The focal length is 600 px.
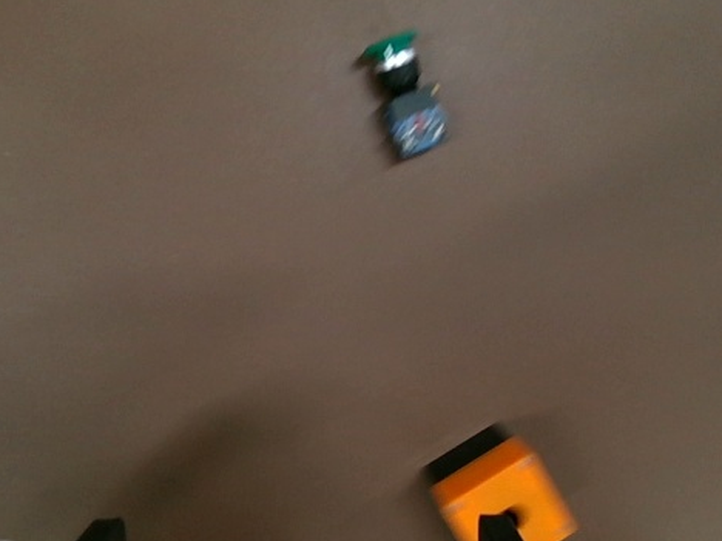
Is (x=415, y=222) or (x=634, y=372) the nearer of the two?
(x=415, y=222)

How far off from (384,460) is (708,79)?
392mm

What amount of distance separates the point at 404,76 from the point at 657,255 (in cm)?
25.4

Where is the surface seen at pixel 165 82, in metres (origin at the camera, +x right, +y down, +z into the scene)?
(-0.134, -0.129, 0.412)

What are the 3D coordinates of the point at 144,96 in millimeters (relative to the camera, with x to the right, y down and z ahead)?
(-149, -119, 411)

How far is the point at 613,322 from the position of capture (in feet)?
1.617

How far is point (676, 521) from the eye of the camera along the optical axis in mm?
531

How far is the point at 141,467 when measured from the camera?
0.444m

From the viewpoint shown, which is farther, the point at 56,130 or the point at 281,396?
the point at 281,396

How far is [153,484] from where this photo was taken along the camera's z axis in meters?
0.447

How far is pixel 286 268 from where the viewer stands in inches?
17.46

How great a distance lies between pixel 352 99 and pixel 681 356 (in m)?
0.347

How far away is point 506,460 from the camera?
43.8 cm

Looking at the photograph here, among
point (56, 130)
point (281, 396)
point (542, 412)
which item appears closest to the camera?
point (56, 130)

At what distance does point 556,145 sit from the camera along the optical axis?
46.5 cm

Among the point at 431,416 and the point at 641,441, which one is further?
the point at 641,441

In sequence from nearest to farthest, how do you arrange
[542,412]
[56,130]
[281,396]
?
[56,130] < [281,396] < [542,412]

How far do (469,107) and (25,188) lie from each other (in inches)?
12.60

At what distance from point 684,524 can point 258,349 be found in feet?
1.372

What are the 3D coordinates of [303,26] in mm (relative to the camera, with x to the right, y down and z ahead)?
(-40, -168, 423)

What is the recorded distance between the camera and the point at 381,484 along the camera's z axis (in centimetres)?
47.9

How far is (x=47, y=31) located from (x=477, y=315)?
36.4 centimetres

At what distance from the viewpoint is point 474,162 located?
17.97 inches
